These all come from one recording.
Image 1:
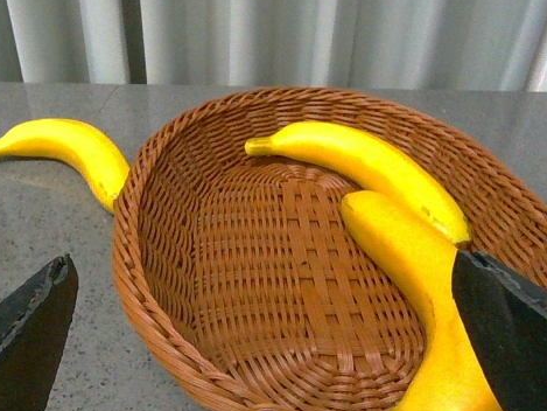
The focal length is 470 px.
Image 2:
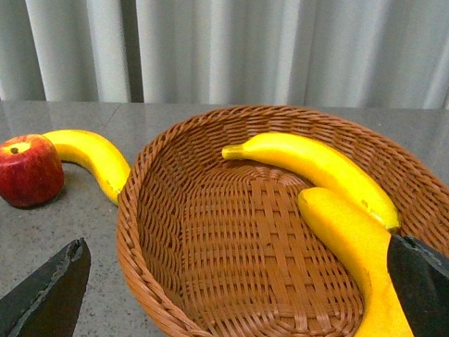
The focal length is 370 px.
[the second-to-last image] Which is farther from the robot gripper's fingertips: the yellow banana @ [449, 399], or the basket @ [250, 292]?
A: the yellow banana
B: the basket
B: the basket
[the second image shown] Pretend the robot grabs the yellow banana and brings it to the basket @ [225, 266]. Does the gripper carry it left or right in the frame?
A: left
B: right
A: left
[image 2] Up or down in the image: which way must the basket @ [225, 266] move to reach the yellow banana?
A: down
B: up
B: up
